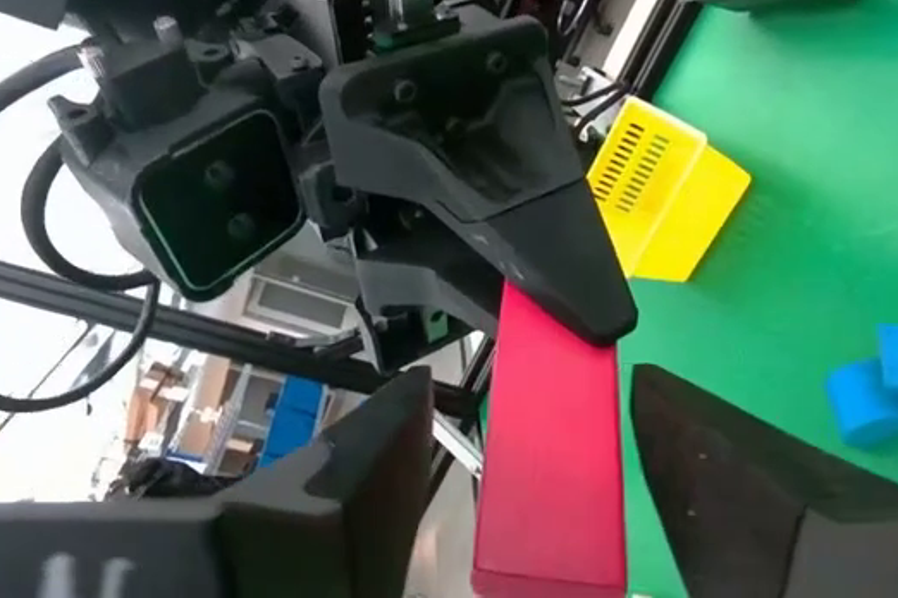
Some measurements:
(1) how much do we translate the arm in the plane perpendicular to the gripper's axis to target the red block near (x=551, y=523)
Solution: 0.002 meters to the right / 0.014 meters down.
